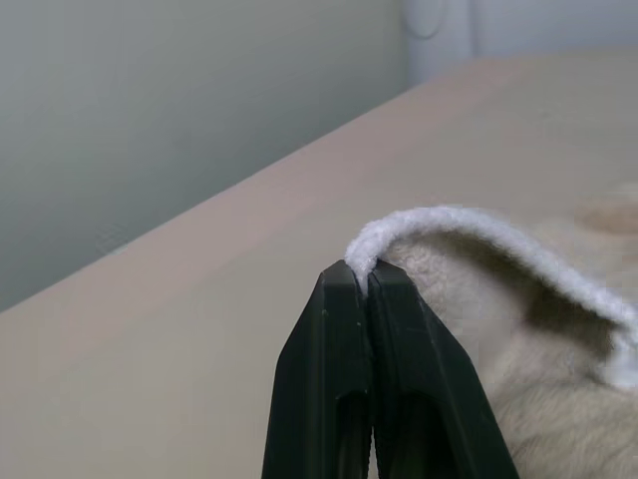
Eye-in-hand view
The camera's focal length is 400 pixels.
Query: Find the distance between the surface at [403, 329] and the camera.
Result: ~0.067 meters
Query: What depth does the camera see the surface at [432, 244] at?
Result: ~0.094 meters
Query: Along the viewing direction, how far away is the surface at [474, 236]?
Result: ~0.095 meters
Query: Looking at this photo, would you say the surface at [431, 221] is nearer to the camera than the surface at [387, 459]?
Result: No
Query: Tell me the distance from the viewpoint to the surface at [379, 267].
Result: ~0.086 meters
